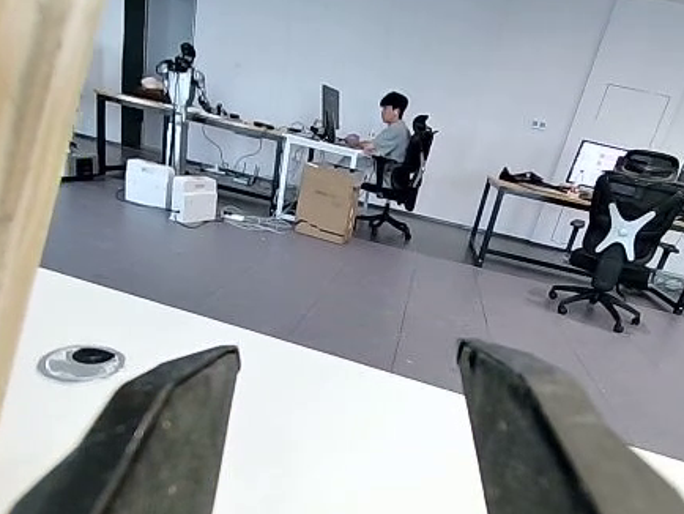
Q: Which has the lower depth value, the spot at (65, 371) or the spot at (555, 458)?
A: spot at (555, 458)
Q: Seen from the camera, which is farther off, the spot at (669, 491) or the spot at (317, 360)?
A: spot at (317, 360)
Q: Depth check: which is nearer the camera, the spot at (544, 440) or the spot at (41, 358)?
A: spot at (544, 440)
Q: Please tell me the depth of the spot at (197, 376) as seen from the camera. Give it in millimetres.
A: 80
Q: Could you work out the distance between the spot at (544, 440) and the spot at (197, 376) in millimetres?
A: 55
